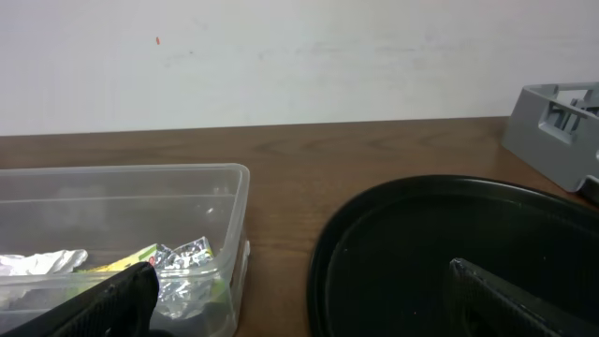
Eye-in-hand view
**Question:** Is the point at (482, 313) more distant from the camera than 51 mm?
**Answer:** yes

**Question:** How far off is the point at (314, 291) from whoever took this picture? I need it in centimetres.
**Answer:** 27.1 cm

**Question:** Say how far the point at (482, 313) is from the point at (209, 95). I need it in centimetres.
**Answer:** 56.7 cm

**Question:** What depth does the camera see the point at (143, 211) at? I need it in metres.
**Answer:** 0.314 m

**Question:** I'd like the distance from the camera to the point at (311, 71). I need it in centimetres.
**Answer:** 56.4 cm

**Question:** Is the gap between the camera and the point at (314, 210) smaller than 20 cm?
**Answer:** no

